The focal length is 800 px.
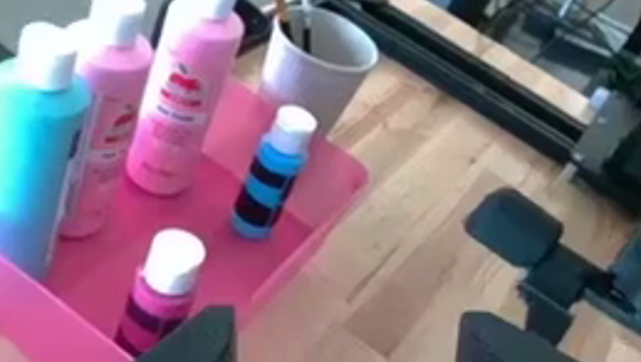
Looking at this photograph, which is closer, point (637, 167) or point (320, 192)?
point (320, 192)

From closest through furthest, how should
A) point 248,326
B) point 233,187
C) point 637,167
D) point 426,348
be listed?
point 248,326, point 426,348, point 233,187, point 637,167

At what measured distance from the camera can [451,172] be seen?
743 mm

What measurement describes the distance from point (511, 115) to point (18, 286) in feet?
1.897

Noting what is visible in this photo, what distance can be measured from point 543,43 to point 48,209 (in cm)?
237.4

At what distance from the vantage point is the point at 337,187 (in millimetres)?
584

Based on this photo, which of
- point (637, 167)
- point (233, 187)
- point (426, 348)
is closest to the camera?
point (426, 348)

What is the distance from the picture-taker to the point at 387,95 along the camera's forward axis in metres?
0.810

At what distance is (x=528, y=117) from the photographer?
0.852 meters

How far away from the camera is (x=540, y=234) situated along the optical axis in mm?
374

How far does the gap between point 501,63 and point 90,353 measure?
68.3cm

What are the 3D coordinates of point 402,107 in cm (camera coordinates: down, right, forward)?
(-7.1, 7.9, 79.9)

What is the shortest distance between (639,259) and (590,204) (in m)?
0.454

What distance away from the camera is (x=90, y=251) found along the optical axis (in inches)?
20.00

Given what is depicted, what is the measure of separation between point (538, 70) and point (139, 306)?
0.694 m

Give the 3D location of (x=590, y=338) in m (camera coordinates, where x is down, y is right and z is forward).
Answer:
(0.123, 0.210, 0.632)

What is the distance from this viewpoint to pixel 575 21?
2595mm

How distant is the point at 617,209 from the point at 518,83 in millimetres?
182

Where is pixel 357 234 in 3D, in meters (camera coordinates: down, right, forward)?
(0.042, 0.028, 0.622)

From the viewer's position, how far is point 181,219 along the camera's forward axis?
56.4 cm

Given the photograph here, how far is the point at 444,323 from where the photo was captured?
58.4 centimetres

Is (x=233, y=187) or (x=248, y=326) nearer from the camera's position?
(x=248, y=326)
